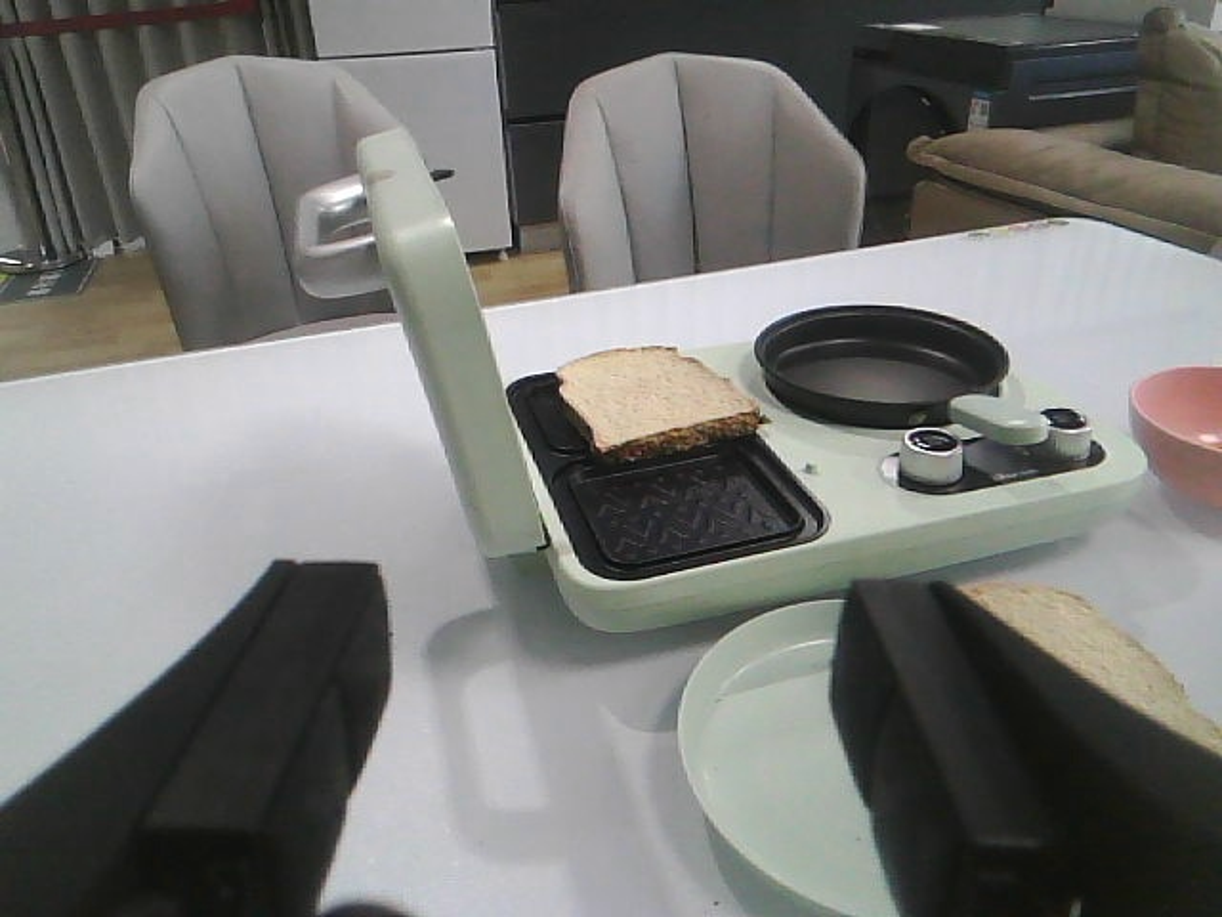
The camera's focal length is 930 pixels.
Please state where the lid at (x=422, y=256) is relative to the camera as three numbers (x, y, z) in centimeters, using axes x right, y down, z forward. (-7.0, -5.8, 34.4)
